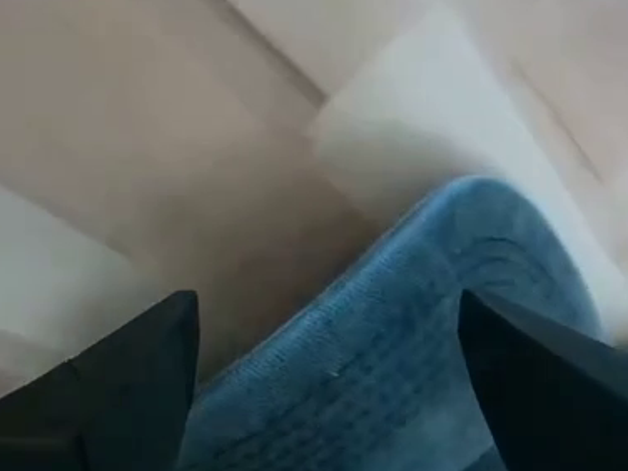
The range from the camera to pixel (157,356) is 7.7 centimetres.
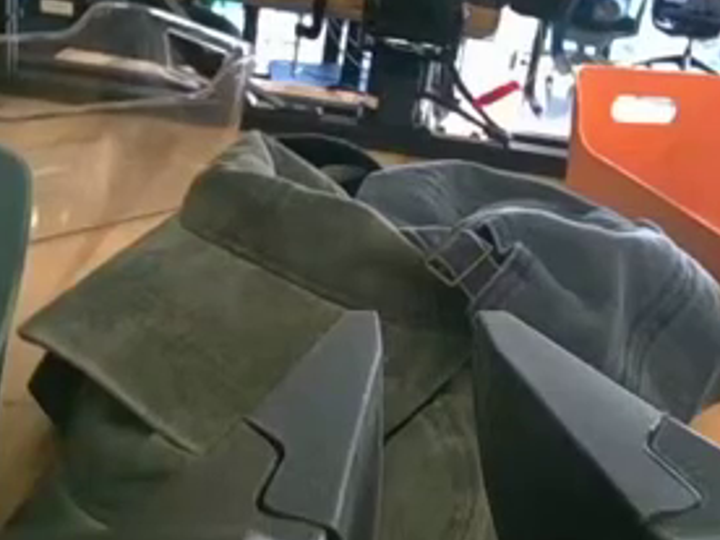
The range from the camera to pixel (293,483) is 6.4 centimetres.
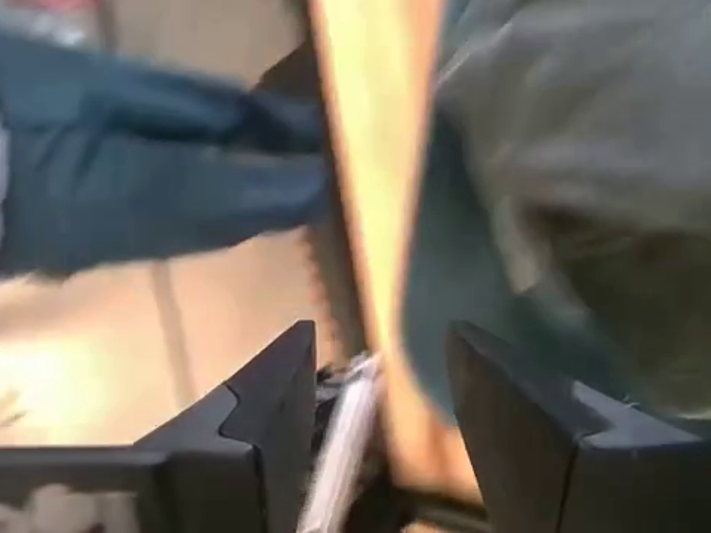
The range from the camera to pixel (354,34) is 36.2 centimetres.
